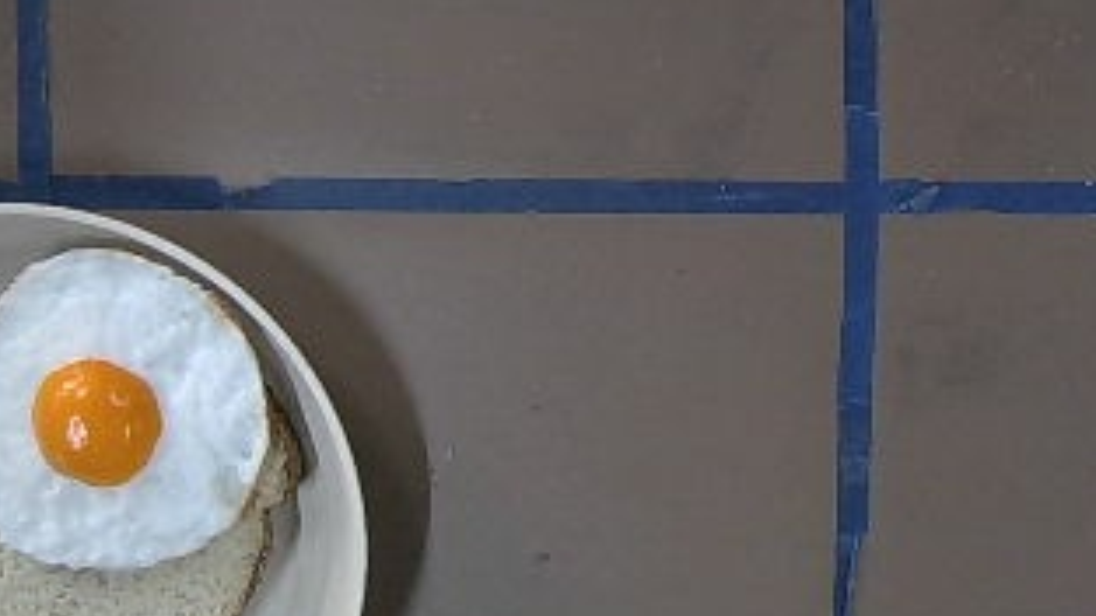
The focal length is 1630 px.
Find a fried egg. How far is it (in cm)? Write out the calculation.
Location: (110, 407)
Edges: (108, 250), (108, 565)
Size in pixels = 565 - 250 = 315 px
Physical size: about 9.0 cm
Depth = focal length * physical size / size in pixels = 1630 * 9.0 / 315 = 46.6 cm
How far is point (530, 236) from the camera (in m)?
0.482
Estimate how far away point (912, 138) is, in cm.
47.9
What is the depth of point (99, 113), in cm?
48.1
